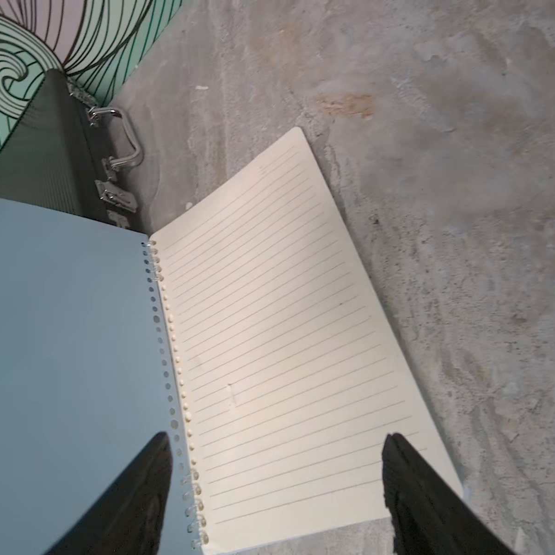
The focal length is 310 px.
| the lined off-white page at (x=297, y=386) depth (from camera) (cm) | 22 |
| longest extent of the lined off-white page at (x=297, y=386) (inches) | 10 |
